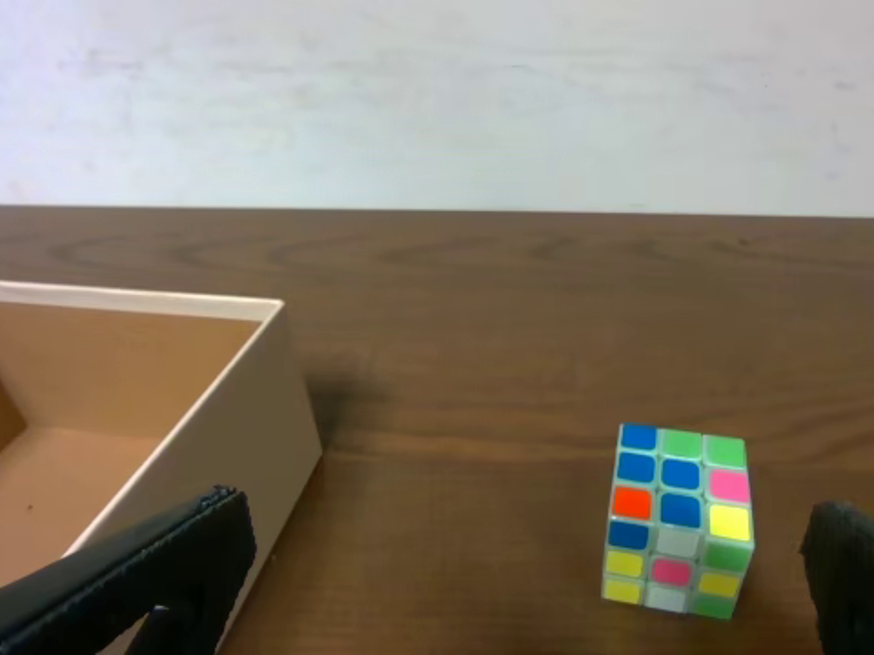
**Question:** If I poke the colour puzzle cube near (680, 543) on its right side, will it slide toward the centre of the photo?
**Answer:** yes

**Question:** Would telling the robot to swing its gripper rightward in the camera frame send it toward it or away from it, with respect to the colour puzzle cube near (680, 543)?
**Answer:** toward it

